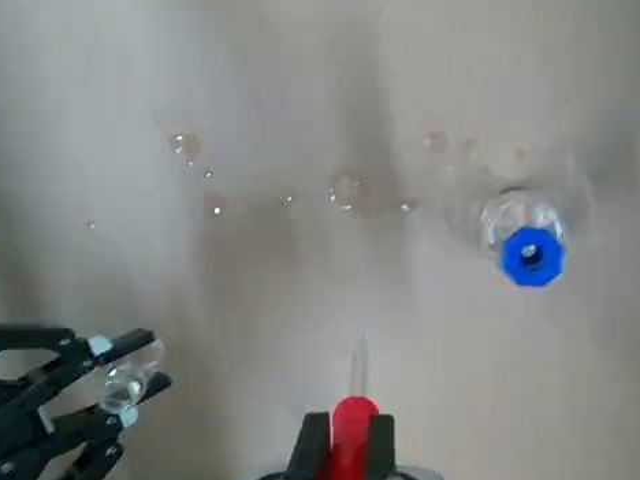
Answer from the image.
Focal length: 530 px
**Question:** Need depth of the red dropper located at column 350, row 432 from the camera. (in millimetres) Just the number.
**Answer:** 148

